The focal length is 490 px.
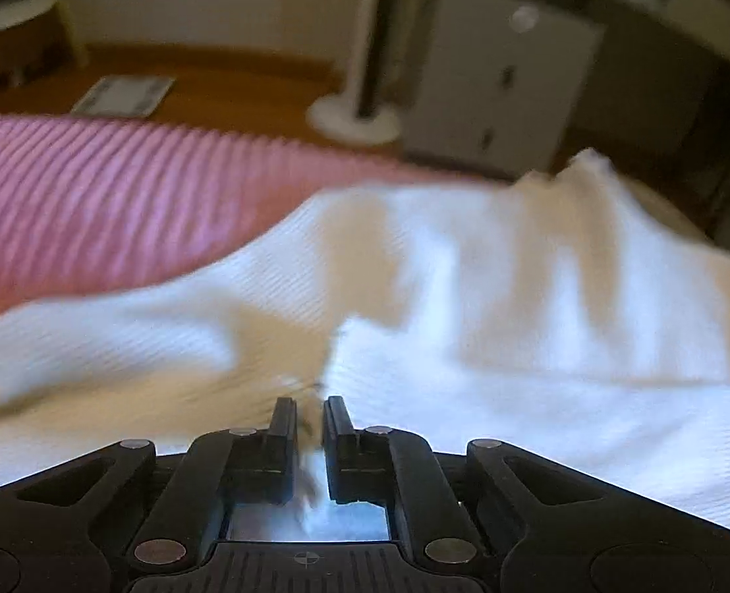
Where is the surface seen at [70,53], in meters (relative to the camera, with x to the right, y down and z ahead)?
(-1.026, -0.878, 1.386)

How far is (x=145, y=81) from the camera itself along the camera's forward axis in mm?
1374

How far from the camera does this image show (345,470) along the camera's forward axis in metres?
0.10

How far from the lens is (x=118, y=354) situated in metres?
0.16

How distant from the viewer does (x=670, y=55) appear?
132.5 cm

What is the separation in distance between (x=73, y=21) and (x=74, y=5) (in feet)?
0.20

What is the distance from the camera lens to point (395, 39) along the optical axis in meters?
1.24

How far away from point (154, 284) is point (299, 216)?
0.08 metres

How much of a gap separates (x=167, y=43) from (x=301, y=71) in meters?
0.48

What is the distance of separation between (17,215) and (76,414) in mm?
153

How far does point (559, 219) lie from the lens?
0.988ft

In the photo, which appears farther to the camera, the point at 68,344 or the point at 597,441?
the point at 597,441

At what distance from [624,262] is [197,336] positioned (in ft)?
0.80

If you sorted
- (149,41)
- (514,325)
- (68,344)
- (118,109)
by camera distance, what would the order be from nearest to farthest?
(68,344) → (514,325) → (118,109) → (149,41)

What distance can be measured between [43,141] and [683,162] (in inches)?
79.44

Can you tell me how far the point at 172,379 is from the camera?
0.540ft

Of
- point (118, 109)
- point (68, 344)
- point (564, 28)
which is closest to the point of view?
point (68, 344)

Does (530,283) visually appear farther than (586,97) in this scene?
No

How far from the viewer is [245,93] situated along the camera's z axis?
55.68 inches

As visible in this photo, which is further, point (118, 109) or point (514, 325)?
point (118, 109)

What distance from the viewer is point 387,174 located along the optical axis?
1.033 feet

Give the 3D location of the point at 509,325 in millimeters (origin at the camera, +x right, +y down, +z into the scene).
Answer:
(69, 14, 230)

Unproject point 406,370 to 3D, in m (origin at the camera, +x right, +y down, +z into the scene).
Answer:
(0.016, 0.027, 0.183)
